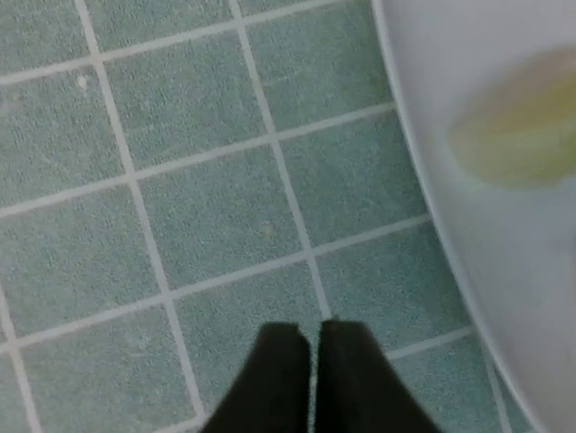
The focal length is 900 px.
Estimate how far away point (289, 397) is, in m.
0.09
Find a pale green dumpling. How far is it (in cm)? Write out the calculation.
Pixel: (524, 139)
Edges: (521, 91), (557, 181)
Size in the image = √((557 - 521)² + (181 - 91)²) = 97 px
Real size ≈ 3.3 cm
Distance from the camera = focal length × real size / size in the image = 900 × 3.3 / 97 = 30.6 cm
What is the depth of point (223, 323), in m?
0.28
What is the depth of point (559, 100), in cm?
30.1
